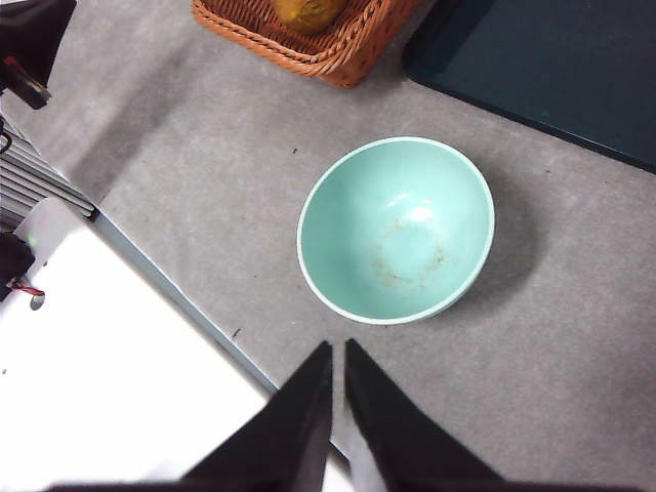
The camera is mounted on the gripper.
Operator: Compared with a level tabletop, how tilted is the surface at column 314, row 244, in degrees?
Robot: 73
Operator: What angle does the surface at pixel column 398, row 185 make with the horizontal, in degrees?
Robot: 66
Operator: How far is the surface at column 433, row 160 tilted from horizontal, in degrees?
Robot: 75
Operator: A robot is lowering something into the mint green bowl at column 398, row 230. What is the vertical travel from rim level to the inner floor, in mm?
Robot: 61
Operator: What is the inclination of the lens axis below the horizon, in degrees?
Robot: 59
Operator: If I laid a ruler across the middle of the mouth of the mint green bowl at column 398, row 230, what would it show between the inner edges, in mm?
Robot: 112
